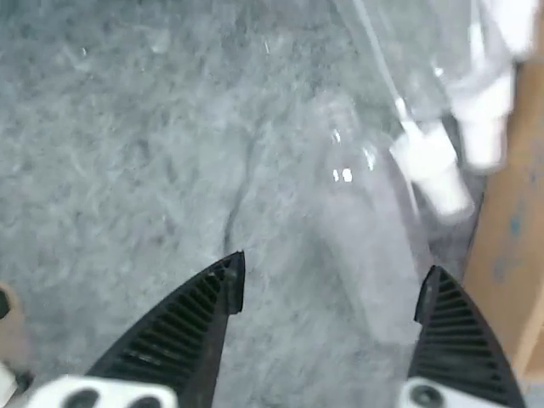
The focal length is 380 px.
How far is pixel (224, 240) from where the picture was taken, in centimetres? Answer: 19.2 centimetres
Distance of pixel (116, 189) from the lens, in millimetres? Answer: 181 millimetres
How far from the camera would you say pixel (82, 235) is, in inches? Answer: 7.4 inches
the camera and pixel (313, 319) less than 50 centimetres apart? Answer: yes
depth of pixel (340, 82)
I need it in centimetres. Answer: 17.0 centimetres
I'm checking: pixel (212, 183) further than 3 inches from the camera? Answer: yes
